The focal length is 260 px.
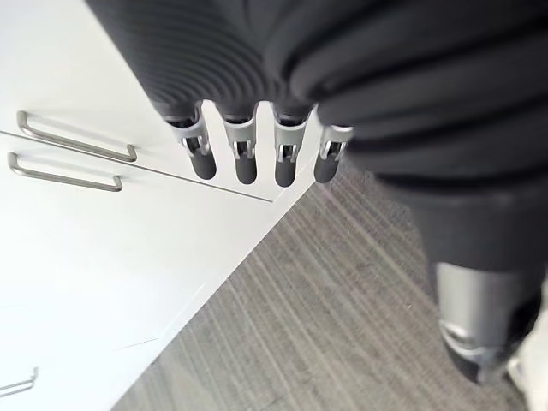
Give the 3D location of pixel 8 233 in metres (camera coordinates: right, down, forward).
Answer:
(-0.425, 0.031, 0.397)

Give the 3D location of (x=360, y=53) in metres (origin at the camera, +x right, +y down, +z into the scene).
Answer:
(0.016, -0.033, 0.054)

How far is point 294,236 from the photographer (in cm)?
75.4

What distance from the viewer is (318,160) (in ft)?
0.528

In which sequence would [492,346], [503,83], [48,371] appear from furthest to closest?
[48,371], [492,346], [503,83]

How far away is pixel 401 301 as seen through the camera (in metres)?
0.586

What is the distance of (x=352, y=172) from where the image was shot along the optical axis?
2.209ft

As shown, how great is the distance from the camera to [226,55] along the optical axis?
7.0 centimetres

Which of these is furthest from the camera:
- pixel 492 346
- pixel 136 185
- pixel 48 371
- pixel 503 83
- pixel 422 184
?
pixel 48 371

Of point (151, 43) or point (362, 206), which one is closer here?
point (151, 43)

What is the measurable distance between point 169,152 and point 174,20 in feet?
1.367

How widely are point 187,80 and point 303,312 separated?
72.3cm

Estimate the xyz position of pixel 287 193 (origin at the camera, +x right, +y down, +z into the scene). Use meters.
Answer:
(0.015, -0.056, 0.712)

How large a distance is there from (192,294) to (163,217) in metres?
0.399

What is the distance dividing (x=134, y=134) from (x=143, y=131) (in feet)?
0.046

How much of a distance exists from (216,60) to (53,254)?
0.585 m

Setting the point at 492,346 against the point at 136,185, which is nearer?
the point at 492,346

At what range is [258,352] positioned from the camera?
0.803 metres

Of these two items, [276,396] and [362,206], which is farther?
[276,396]

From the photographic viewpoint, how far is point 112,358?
0.896 m

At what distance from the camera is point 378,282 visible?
61.5 centimetres

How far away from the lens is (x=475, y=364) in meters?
0.117

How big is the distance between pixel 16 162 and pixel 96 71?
158mm
